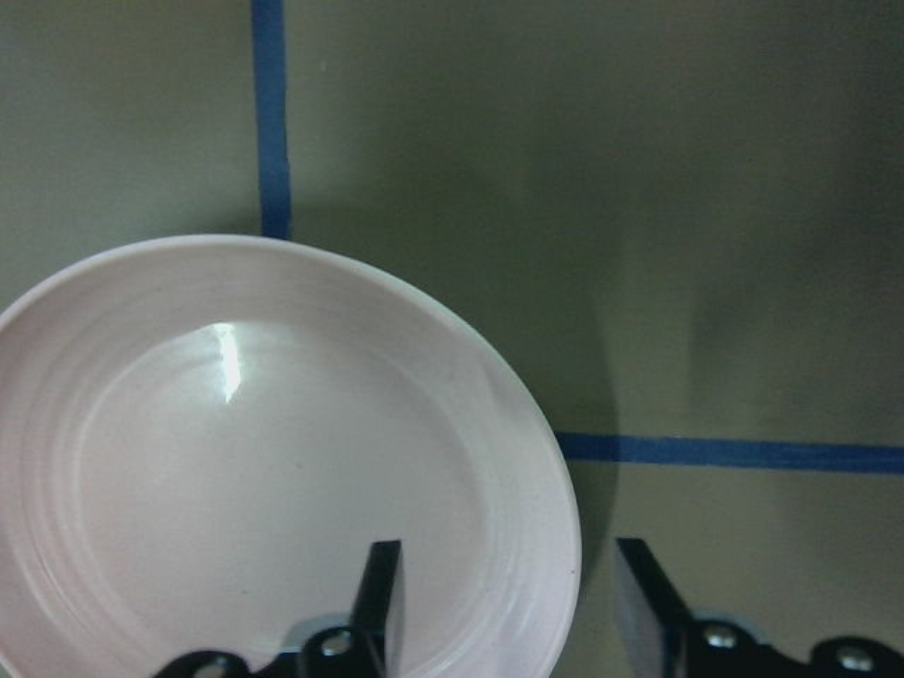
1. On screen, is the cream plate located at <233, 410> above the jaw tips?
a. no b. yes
b.
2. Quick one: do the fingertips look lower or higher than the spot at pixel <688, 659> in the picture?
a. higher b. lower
a.
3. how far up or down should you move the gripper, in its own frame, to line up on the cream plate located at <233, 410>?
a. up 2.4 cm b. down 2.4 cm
a.
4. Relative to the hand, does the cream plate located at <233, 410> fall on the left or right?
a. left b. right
a.
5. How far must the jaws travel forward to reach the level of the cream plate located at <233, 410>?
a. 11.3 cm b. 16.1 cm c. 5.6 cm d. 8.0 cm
d.
